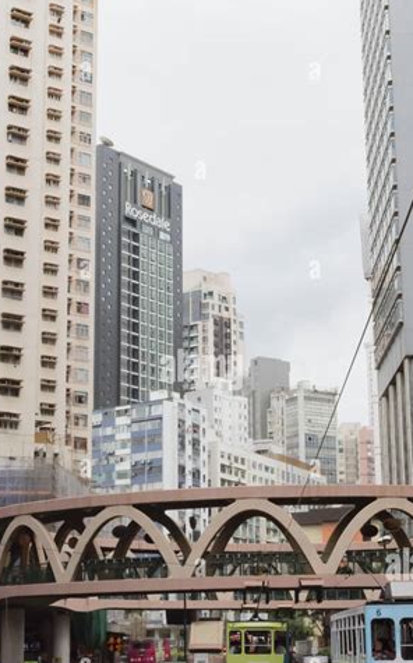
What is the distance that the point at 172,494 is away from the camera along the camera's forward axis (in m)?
55.1

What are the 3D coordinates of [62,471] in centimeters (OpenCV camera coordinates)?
(-991, 956, 7624)

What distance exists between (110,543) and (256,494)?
60.9ft

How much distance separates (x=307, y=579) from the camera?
51.1m

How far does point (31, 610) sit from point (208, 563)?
14162 millimetres

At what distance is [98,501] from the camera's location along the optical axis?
5522cm

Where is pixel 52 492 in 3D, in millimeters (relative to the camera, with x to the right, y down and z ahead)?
(-10131, 10531, 72913)

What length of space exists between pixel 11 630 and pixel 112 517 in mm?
8003

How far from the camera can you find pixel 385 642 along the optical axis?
61.0ft

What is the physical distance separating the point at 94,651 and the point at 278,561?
78.7 feet

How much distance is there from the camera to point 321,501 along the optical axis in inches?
2231

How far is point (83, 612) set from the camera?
67477mm

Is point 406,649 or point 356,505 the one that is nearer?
point 406,649

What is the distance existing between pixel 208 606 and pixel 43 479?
21.1 m

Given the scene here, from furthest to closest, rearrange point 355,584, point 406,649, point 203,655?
point 203,655 > point 355,584 > point 406,649

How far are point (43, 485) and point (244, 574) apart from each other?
17800 mm

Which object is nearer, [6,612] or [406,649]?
[406,649]

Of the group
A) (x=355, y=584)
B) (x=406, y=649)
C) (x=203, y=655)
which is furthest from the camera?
(x=203, y=655)

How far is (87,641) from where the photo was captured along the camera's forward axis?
75718mm

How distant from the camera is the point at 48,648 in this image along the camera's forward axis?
65.5m

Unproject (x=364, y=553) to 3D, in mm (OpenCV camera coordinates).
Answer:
(8664, 12121, 60563)

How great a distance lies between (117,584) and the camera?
5295 centimetres
